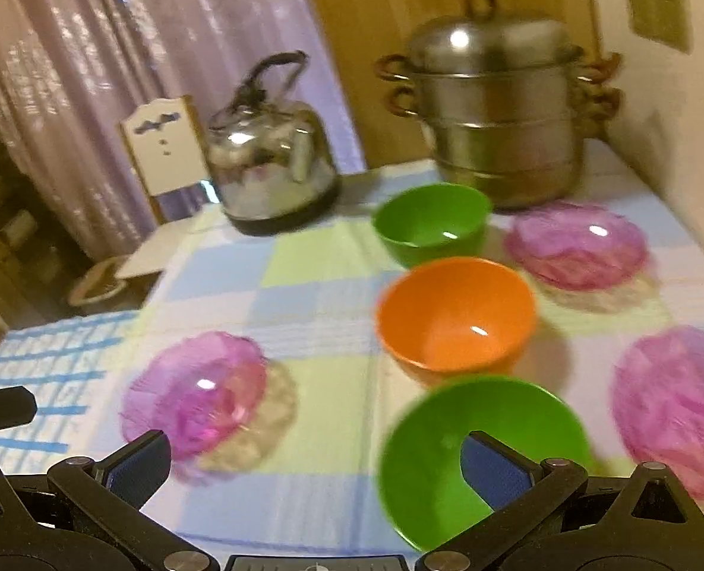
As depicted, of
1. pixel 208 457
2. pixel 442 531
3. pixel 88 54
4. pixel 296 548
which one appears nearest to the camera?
pixel 442 531

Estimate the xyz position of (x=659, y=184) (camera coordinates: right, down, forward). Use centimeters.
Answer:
(49.7, -17.3, 57.7)

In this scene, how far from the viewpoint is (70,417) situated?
2.989 ft

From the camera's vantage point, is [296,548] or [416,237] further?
[416,237]

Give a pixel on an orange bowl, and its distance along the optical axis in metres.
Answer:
[457,321], 0.453 metres

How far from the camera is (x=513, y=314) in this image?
0.40 meters

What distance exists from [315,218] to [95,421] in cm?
47.9

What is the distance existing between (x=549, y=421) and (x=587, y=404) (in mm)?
102

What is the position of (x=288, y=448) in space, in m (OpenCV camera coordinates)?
(-0.061, 0.158, 0.407)

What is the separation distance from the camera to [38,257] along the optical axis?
6.479 feet

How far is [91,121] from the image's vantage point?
166.3 centimetres

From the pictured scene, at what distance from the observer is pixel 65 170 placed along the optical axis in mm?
1845

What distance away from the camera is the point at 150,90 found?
1.56 metres

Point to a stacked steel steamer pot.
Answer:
(501, 113)

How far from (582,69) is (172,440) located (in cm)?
69.8

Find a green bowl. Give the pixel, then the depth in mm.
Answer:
(431, 220), 595 mm

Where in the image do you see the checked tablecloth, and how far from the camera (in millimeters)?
(317, 273), 632 millimeters

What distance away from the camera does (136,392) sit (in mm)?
467

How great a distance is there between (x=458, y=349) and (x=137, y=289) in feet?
5.03

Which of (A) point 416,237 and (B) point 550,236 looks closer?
(B) point 550,236

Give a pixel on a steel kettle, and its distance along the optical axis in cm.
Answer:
[272, 160], 68.1 cm

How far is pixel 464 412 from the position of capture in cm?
32.6
